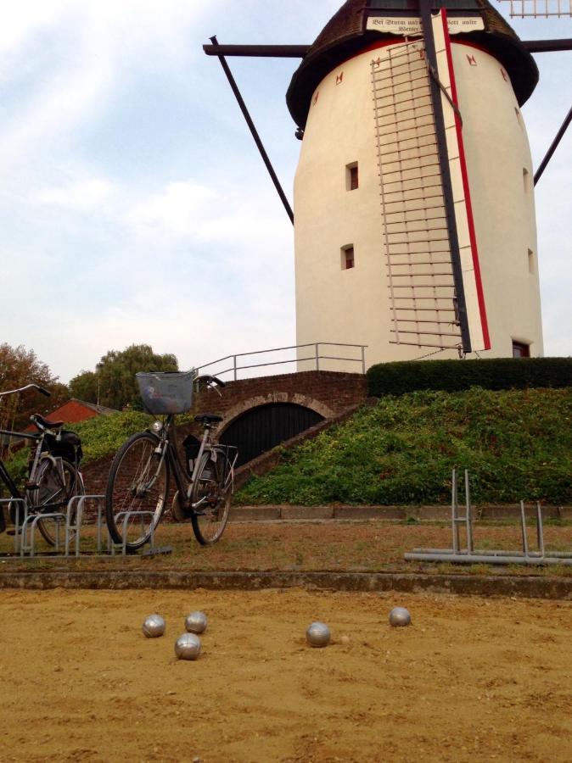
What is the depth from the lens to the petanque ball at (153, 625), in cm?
377.7
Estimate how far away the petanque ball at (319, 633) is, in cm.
354.7
